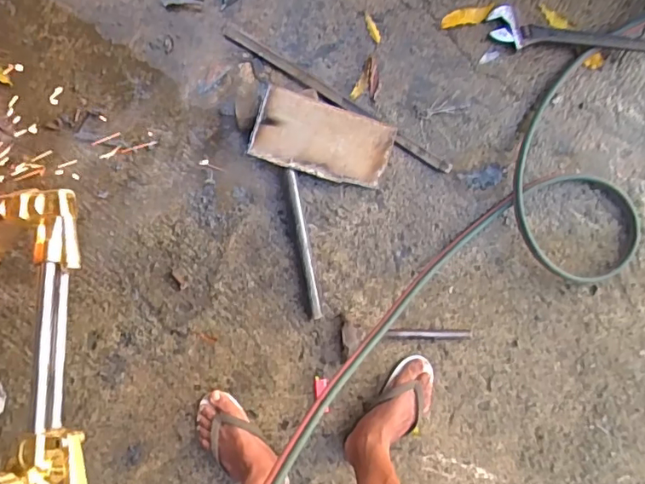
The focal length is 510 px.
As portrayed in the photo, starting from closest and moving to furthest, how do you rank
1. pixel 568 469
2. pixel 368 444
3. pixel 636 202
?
1. pixel 368 444
2. pixel 636 202
3. pixel 568 469

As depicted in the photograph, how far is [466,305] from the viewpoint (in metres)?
1.056

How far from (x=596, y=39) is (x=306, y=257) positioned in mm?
707

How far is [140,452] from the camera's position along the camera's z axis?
3.349ft

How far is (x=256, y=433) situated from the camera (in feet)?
3.383

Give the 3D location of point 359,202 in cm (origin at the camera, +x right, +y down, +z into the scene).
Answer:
(7.5, -7.9, 101.7)

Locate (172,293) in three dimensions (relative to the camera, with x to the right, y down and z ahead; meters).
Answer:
(-0.292, 0.100, 1.005)

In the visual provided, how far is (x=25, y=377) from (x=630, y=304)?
122.0 centimetres

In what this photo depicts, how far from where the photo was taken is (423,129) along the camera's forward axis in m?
1.012

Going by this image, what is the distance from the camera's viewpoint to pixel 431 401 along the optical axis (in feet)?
3.454

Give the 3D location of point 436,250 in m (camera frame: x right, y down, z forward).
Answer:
(0.232, 0.018, 1.034)

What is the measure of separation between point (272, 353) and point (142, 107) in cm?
54.0

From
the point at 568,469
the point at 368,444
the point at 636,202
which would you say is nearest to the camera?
the point at 368,444

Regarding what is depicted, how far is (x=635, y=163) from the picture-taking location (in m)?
1.024

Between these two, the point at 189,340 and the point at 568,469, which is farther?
the point at 568,469

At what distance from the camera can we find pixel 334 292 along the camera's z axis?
3.370 ft

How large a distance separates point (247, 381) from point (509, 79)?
31.32 inches

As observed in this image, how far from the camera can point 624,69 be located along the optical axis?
100.0 centimetres

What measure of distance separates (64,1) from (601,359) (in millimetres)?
1288

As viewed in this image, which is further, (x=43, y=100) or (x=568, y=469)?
(x=568, y=469)

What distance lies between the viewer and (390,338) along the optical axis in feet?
3.390

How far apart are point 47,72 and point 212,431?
74.3 centimetres
